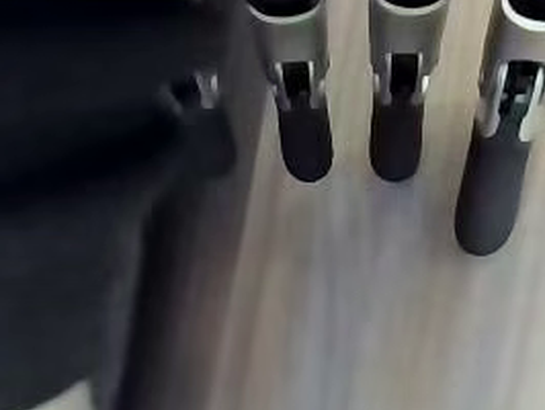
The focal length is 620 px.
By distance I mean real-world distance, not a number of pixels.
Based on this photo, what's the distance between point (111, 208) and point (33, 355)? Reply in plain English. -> Going straight from point (111, 208) to point (33, 355) covers 1.8 cm.
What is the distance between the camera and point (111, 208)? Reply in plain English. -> Point (111, 208) is at a depth of 6.5 cm.
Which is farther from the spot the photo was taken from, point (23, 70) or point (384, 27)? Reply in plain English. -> Checking point (23, 70) against point (384, 27), the farther from the camera turns out to be point (384, 27).
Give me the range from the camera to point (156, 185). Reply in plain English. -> In camera coordinates, point (156, 185) has a depth of 6.8 cm.
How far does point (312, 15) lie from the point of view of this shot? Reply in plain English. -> Seen from the camera, point (312, 15) lies at a depth of 13.4 cm.
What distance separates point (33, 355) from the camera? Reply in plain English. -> In camera coordinates, point (33, 355) has a depth of 6.7 cm.
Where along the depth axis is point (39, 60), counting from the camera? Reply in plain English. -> Measured from the camera, point (39, 60) is 5.7 cm away.
